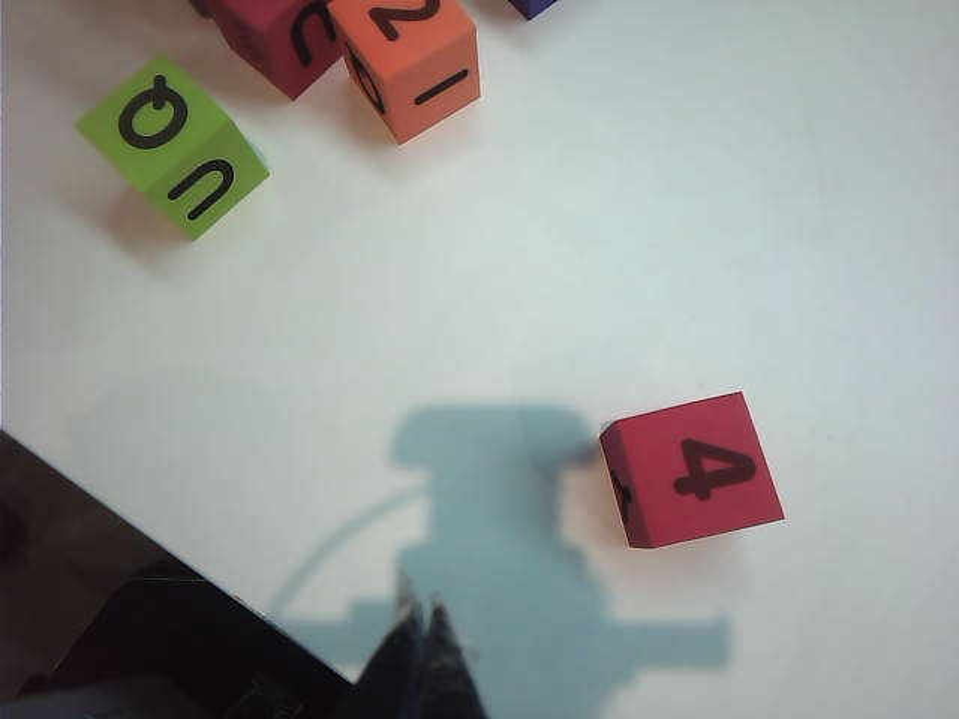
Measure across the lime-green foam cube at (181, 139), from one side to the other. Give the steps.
Actual span ≈ 5.0 cm
Edges: (135, 186), (217, 104)
Span in the image = sqrt((217 - 135)^2 + (186 - 104)^2) = 116 px
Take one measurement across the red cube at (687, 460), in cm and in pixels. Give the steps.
Actual span ≈ 4.8 cm
Edges: (675, 408), (705, 534)
Span in the image = sqrt((705 - 675)^2 + (534 - 408)^2) = 130 px
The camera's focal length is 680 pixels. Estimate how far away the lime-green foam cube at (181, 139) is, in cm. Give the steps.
Depth = focal length * actual span / span in the image = 680 * 5.0 / 116 = 29.3 cm
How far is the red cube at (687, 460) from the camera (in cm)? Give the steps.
Depth = focal length * actual span / span in the image = 680 * 4.8 / 130 = 25.1 cm
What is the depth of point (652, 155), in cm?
34.8
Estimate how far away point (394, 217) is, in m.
0.34
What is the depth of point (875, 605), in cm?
29.1
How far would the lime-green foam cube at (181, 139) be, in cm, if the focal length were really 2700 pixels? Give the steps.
Depth = focal length * actual span / span in the image = 2700 * 5.0 / 116 = 116.4 cm
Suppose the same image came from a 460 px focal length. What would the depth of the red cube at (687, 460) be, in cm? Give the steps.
Depth = focal length * actual span / span in the image = 460 * 4.8 / 130 = 17.0 cm
